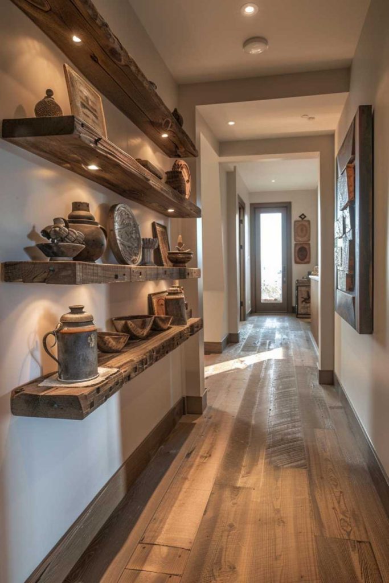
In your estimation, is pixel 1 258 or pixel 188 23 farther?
pixel 188 23

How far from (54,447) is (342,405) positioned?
8.53 feet

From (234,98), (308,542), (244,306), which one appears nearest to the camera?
(308,542)

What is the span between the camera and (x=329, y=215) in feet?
13.0

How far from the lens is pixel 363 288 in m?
2.28

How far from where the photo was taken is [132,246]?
76.8 inches

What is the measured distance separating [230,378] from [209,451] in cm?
173

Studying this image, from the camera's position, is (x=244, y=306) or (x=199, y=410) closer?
(x=199, y=410)

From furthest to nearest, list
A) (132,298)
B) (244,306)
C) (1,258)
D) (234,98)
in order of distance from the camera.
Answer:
(244,306) → (234,98) → (132,298) → (1,258)

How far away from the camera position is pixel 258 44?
8.66 feet

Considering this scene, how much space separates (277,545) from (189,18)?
2747mm

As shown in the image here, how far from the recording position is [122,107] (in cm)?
207

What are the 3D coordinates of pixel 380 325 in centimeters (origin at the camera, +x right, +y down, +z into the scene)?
(94, 17, 211)

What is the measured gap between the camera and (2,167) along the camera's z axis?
1247 millimetres

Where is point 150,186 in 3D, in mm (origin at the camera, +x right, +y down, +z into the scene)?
(-200, -480, 1909)

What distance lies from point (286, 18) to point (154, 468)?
271cm

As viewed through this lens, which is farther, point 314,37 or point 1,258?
point 314,37

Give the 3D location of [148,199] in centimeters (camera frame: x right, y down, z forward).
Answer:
(-25, -50, 226)

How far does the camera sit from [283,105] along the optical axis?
3332mm

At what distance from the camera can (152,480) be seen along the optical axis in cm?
227

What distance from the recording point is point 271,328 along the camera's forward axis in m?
7.36

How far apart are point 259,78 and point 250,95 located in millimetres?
141

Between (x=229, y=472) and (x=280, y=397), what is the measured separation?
144 centimetres
